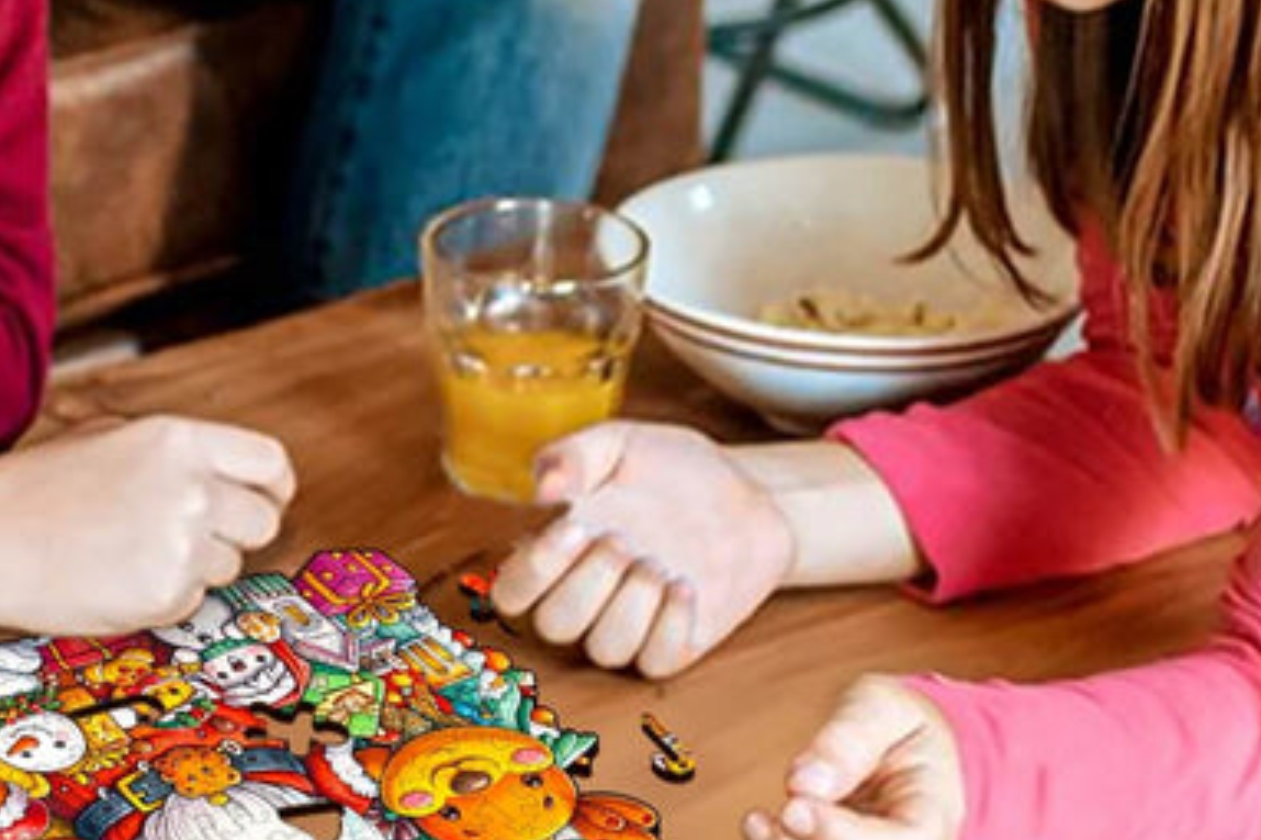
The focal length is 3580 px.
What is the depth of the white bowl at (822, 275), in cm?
173.6
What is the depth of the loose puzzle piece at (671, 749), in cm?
135.4
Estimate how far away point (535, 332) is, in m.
1.59
